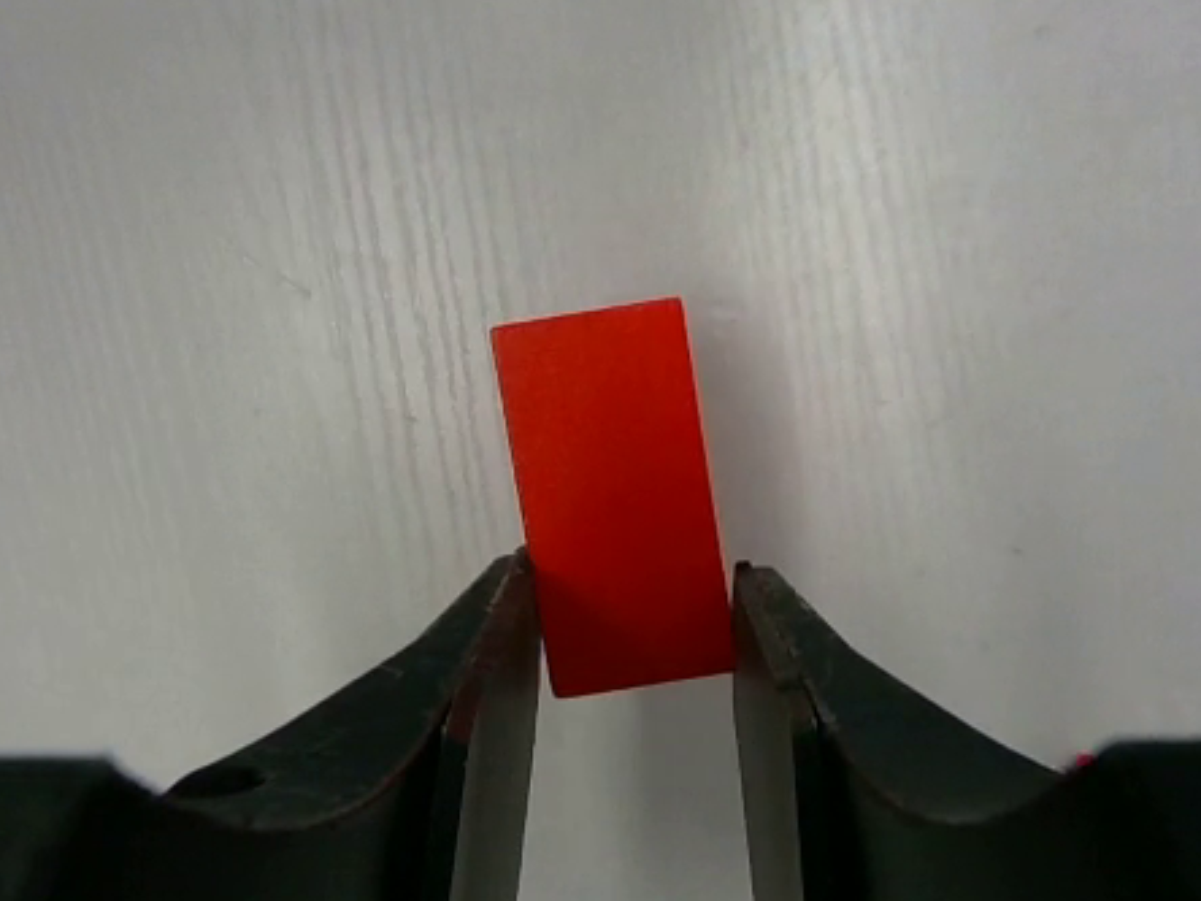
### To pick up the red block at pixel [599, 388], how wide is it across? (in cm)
My estimate is 2.6 centimetres.

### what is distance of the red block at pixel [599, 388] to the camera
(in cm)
Approximately 14.5 centimetres.

